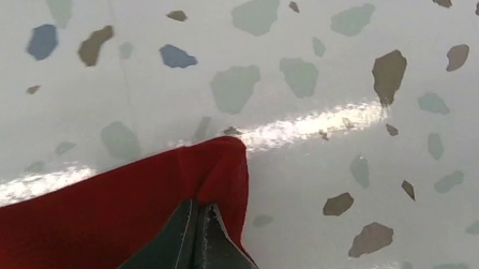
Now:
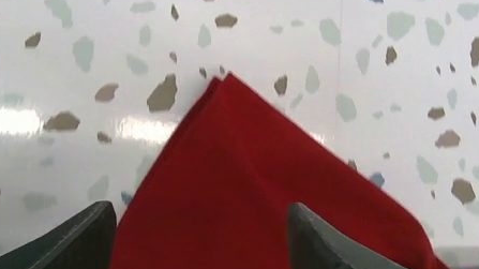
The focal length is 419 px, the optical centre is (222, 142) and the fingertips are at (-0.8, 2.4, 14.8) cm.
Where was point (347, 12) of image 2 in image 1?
[141, 100]
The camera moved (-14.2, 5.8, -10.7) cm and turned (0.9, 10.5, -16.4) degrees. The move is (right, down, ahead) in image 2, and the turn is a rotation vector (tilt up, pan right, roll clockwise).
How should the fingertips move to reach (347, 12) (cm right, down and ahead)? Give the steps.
Same point in image 1: (141, 100)
Lens distortion: small
With the camera's turn undone = (141, 100) rotated by (-0.9, -10.5, 16.4) degrees = (74, 71)
Disparity in x = 74 - 347 = -273 px
Pixels from centre = 74 - 222 = -148 px
Depth = (focal length · move right - pixels from centre · move ahead) / disparity = (419 · (-14.2) - (-148) · (-10.7)) / (-273) = (-5949.8 - 1583.6) / (-273) = -7533.4 / (-273) = 27.6 cm
Right of the camera ≈ 8.3 cm
Down from the camera ≈ -8.7 cm
From the fingertips = (right, down, depth) - fingertips = (8.3, -8.7, 27.6) - (-0.8, 2.4, 14.8) = (9.1, -11.1, 12.8) cm
If I closed now, would that point be between the fingertips? no
